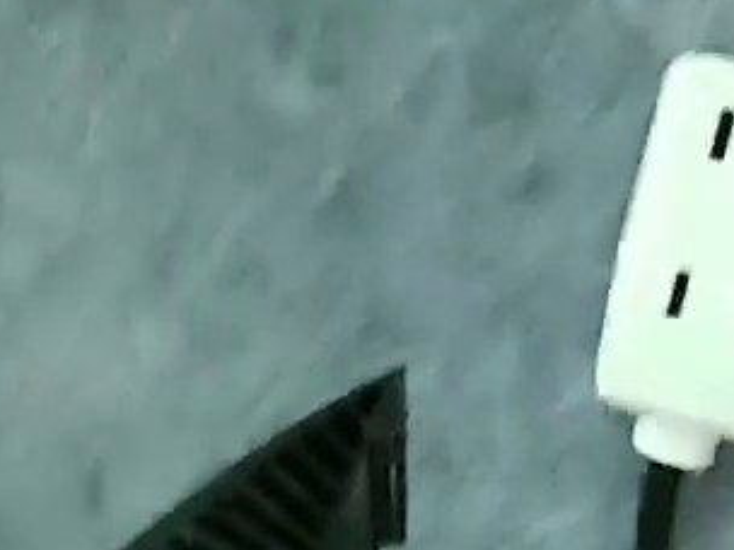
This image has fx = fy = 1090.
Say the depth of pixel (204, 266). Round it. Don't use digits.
seventeen centimetres
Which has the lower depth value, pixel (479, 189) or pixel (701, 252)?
pixel (701, 252)
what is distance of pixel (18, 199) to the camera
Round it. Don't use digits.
eighteen centimetres
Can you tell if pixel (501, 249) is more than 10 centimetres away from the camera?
yes
